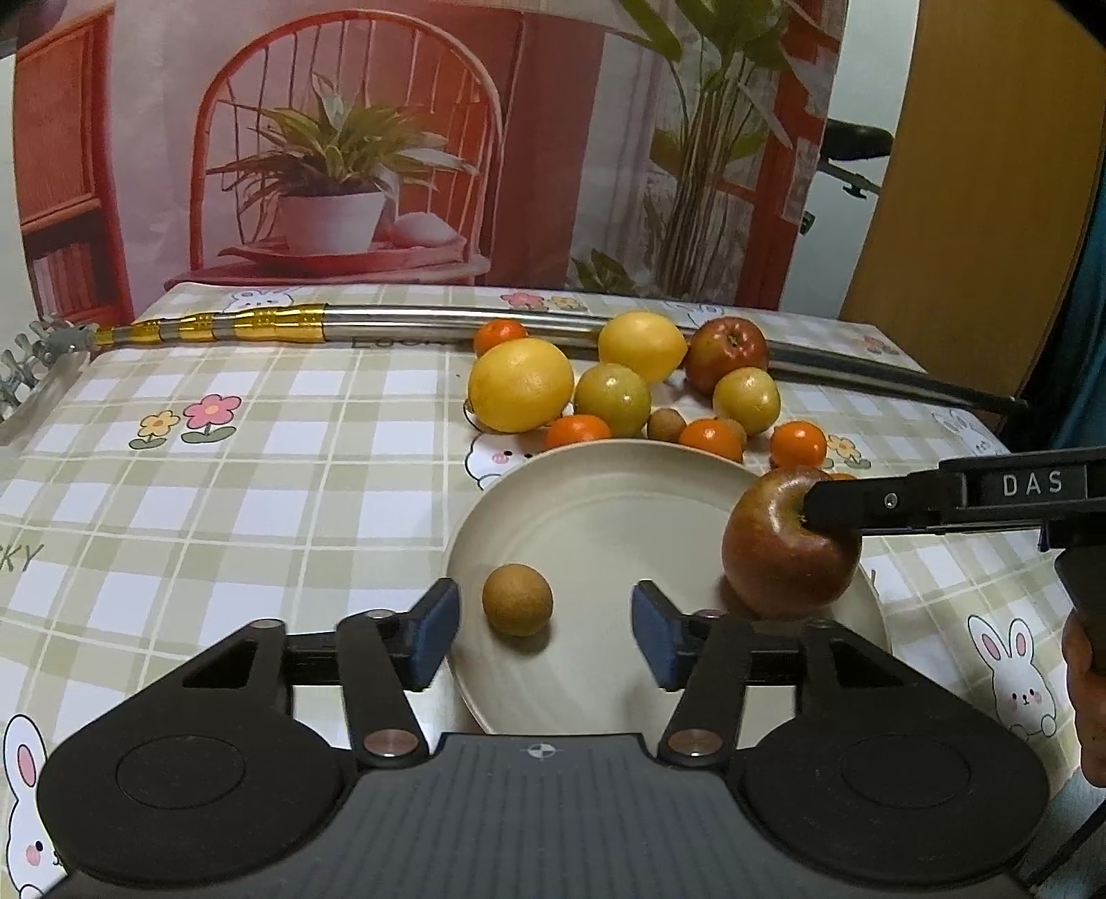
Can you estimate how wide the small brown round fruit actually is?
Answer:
1 inch
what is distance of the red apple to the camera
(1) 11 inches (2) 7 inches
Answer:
2
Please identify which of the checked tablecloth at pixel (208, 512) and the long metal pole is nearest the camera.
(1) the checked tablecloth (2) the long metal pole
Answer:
1
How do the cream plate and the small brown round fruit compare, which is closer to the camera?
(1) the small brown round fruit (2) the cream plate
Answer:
1
